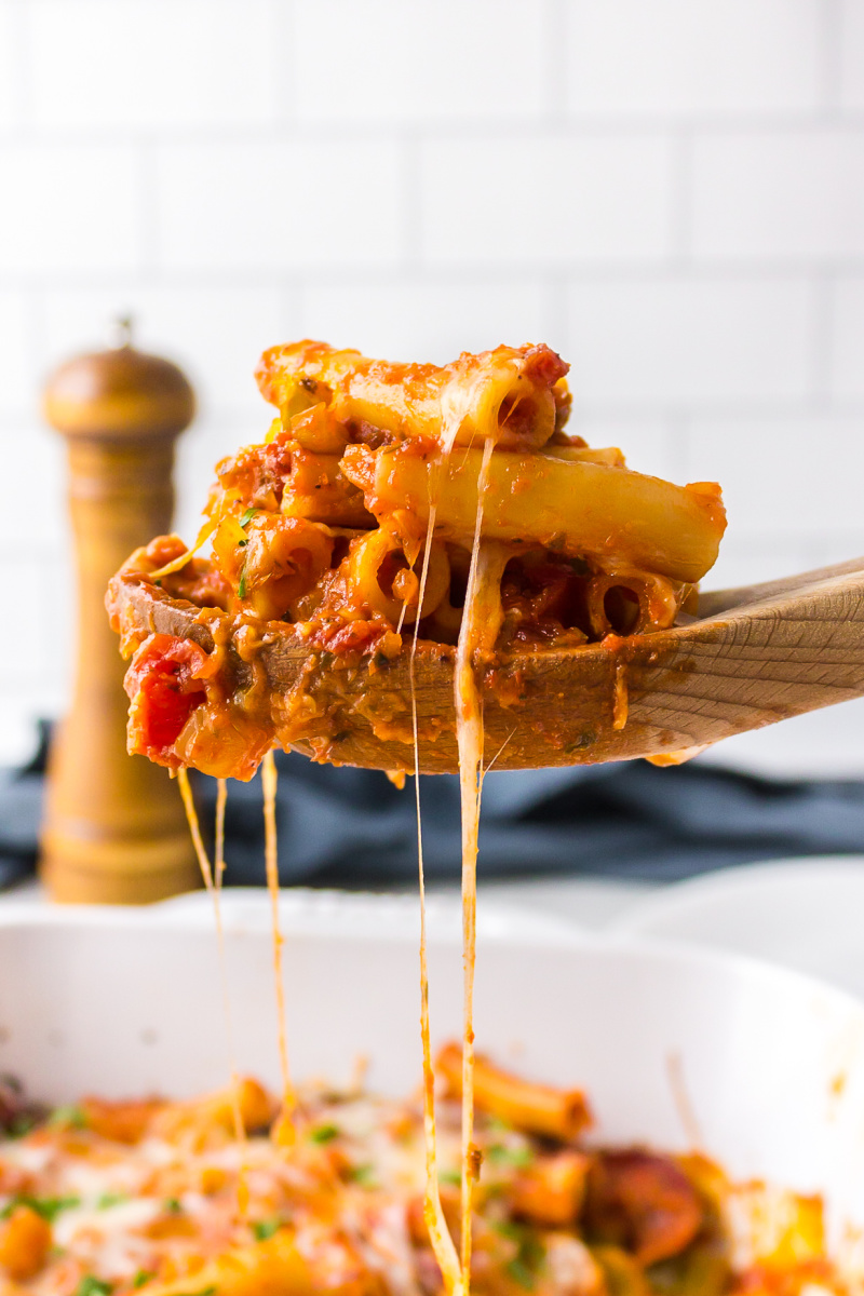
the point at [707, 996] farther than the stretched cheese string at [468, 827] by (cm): 15
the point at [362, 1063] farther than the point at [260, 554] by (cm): 17
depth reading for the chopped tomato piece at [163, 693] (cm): 36
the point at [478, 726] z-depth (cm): 35
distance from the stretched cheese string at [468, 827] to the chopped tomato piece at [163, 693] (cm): 6
